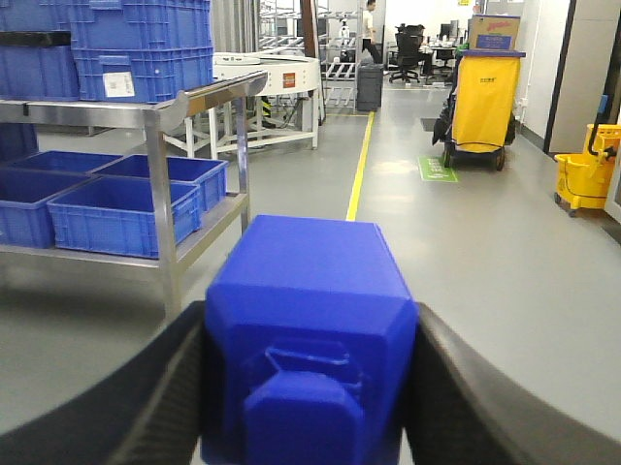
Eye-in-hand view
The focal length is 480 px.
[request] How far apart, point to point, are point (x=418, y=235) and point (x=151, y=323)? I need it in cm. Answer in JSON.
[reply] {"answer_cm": 154}
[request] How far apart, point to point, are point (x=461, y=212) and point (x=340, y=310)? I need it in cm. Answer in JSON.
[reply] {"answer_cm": 315}
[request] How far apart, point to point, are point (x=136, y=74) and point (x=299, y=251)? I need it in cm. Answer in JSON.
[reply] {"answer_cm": 155}
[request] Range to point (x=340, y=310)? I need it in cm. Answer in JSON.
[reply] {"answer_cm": 10}
